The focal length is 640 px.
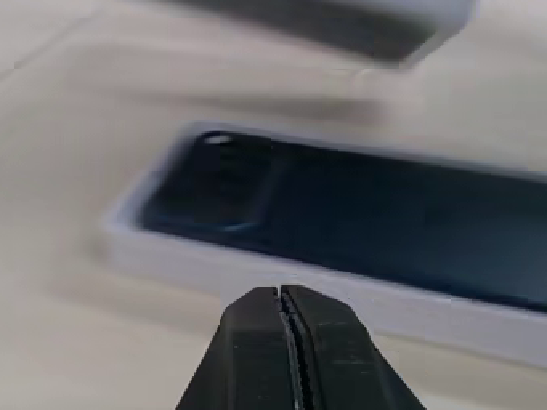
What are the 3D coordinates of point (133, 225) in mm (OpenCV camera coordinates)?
(-45, 7, 203)

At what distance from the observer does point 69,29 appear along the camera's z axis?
39.5 cm

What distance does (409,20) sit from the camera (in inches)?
9.76

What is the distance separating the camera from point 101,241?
21.0 cm

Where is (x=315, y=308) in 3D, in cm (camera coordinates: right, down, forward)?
(0.5, 1.3, 8.2)

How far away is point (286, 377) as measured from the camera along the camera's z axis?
68mm

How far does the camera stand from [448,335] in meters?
0.184

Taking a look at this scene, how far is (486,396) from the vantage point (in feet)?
0.561

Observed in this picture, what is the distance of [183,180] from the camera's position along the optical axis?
0.226 metres

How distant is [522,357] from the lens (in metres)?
0.181

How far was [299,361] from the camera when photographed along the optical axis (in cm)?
7.2

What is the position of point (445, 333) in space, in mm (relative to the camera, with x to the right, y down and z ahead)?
(49, 37, 184)

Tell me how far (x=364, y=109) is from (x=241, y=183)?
0.110 meters
